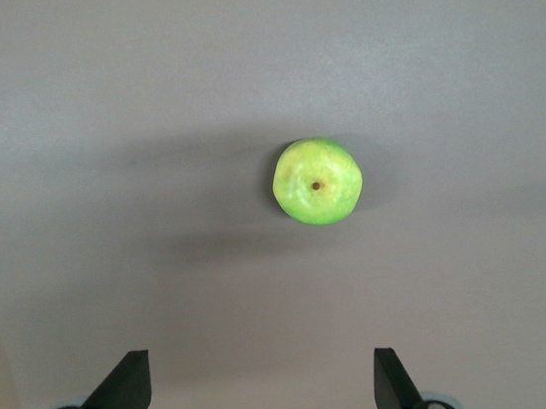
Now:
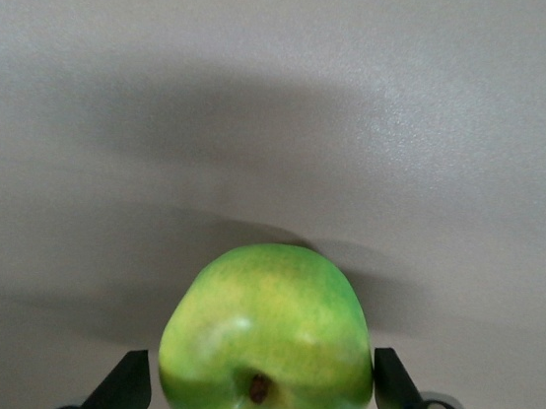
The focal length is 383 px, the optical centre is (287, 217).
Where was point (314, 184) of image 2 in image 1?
[311, 113]
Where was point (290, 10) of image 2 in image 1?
[276, 44]
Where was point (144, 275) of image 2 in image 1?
[250, 183]
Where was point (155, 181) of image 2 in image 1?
[242, 137]
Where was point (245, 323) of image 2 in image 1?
[301, 161]
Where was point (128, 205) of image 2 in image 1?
[234, 152]
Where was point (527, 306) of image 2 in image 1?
[429, 135]
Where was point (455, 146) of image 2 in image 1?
[366, 74]
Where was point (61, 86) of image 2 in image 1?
[191, 110]
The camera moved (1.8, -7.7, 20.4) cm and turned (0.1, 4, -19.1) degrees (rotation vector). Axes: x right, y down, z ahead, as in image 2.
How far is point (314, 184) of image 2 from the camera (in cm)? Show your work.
In image 1: (311, 113)
Lens distortion: small
Without the rotation = (311, 113) rotated by (-0.1, -4, 19.1) degrees = (317, 123)
Parallax in y = 123 - 184 = -61 px
Pixels from centre = 123 - 217 = -94 px
Depth = (focal length * move down - pixels from centre * move ahead) / parallax = (383 * (-7.7) - (-94) * 20.4) / (-61) = (-2949.1 - (-1917.6)) / (-61) = -1031.5 / (-61) = 16.9 cm
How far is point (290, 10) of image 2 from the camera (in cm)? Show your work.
In image 1: (276, 44)
Lens distortion: small
Without the rotation = (276, 44) rotated by (-0.1, -4, 19.1) degrees = (307, 46)
Parallax in y = 46 - 10 = 36 px
Pixels from centre = 46 - 217 = -171 px
Depth = (focal length * move down - pixels from centre * move ahead) / parallax = (383 * (-7.7) - (-171) * 20.4) / 36 = (-2949.1 - (-3488.4)) / 36 = 539.3 / 36 = 15.0 cm
